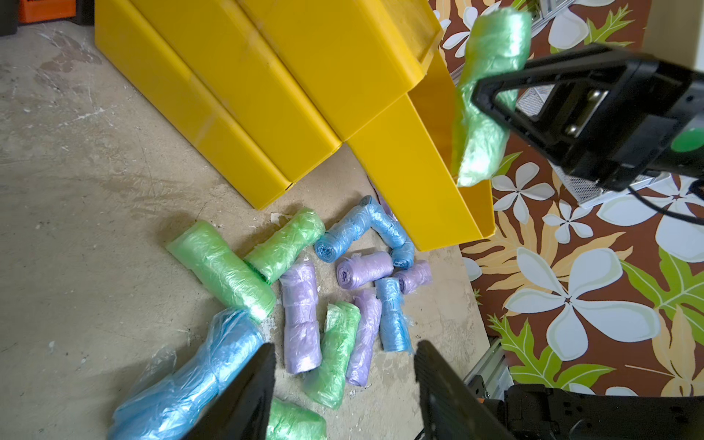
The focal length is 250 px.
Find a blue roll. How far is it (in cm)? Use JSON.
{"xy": [394, 333], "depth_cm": 35.7}
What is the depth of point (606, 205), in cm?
55.8
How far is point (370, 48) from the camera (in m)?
0.148
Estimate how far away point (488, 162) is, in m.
0.199
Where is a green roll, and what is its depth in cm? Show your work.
Location: (201, 251)
Endpoints: (184, 232), (267, 316)
Span in pixels = √((267 − 184)² + (316 − 232)²) = 118 px
Actual span ≈ 10.2 cm
Distance = focal length × actual span ÷ span in pixels = 250 × 10.2 ÷ 118 = 21.6 cm
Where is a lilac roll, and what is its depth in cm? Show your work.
Location: (299, 283)
Endpoints: (285, 318), (316, 316)
Span in pixels = √((316 − 285)² + (318 − 316)²) = 31 px
Actual span ≈ 3.3 cm
Distance = focal length × actual span ÷ span in pixels = 250 × 3.3 ÷ 31 = 26.6 cm
